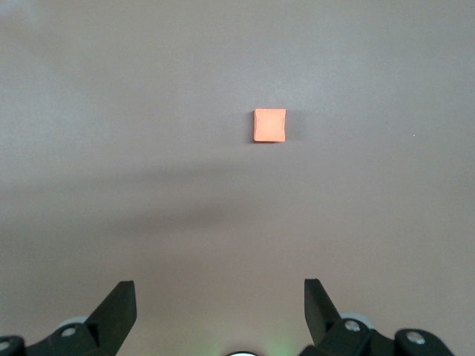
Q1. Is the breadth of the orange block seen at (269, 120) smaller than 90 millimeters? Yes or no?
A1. Yes

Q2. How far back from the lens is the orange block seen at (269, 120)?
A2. I'd say 56.4 centimeters.

